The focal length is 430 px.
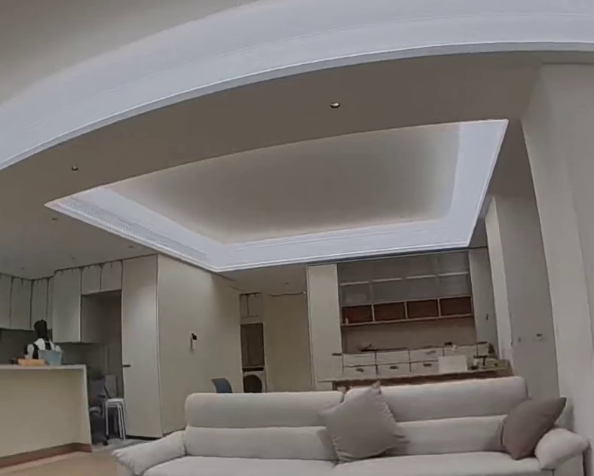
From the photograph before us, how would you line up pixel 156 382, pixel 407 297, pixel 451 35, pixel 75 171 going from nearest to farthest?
pixel 451 35 → pixel 75 171 → pixel 156 382 → pixel 407 297

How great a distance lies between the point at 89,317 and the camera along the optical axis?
5758 millimetres

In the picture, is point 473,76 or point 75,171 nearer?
point 473,76

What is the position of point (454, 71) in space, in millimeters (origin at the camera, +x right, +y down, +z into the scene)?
(783, -901, 2061)

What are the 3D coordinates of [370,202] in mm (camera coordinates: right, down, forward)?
(819, -408, 4802)

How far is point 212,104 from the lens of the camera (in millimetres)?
2380

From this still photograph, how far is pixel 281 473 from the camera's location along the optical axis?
2.13m

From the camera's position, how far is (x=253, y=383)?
7.22m

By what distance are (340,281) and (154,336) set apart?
2745 millimetres

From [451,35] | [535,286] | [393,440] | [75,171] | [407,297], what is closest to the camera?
[451,35]

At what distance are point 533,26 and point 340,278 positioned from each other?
4.81 metres

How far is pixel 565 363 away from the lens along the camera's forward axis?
1859 millimetres

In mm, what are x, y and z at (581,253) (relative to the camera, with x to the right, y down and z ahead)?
(1261, 39, 1628)

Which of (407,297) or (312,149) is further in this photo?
(407,297)

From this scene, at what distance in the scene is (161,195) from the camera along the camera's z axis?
171.14 inches

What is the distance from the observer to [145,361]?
5154 millimetres

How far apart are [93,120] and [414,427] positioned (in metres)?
2.72

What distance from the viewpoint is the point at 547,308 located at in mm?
3361

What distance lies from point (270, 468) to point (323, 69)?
2197mm

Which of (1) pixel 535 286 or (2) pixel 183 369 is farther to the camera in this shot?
(2) pixel 183 369

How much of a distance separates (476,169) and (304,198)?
6.070 feet

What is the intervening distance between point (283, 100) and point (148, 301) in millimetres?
3817

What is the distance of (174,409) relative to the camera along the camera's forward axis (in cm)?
520.5
